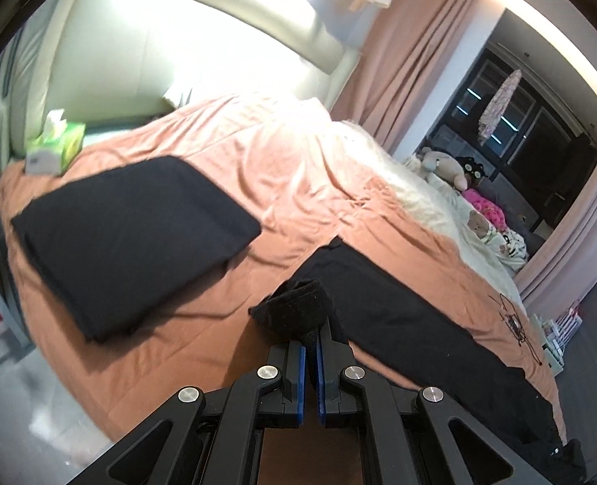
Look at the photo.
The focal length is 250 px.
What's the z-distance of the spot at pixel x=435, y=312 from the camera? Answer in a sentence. The z-distance from the camera to the spot at pixel x=435, y=312 is 0.486 meters.
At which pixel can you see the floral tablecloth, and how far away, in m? I can't answer that: there isn't a floral tablecloth in the photo.
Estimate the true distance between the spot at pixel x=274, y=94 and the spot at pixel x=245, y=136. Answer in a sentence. The real-world distance between the spot at pixel x=274, y=94 and the spot at pixel x=245, y=136 is approximately 0.206 meters.
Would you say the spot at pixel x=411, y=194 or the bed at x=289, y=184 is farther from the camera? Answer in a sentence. Of the spot at pixel x=411, y=194 and the bed at x=289, y=184, the one farther from the camera is the spot at pixel x=411, y=194.
